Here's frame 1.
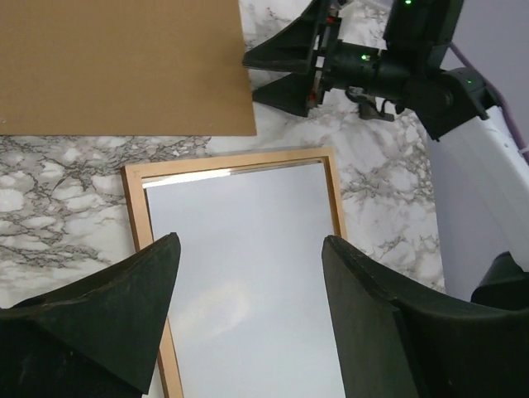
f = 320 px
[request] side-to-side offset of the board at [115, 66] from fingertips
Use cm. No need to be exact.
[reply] 16 cm left
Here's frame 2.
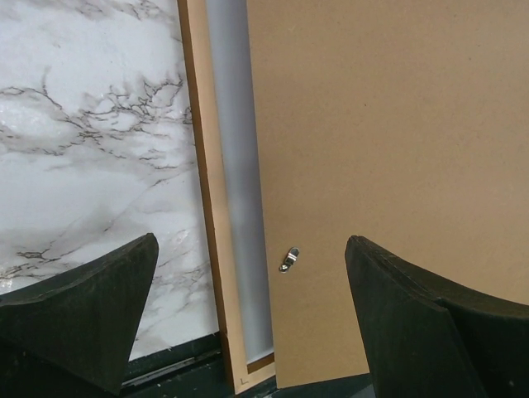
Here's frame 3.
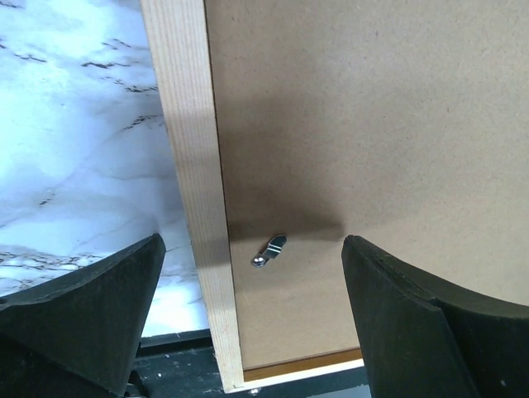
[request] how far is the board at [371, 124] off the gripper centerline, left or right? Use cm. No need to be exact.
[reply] 5 cm right
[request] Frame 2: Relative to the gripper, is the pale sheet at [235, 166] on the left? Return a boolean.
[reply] true
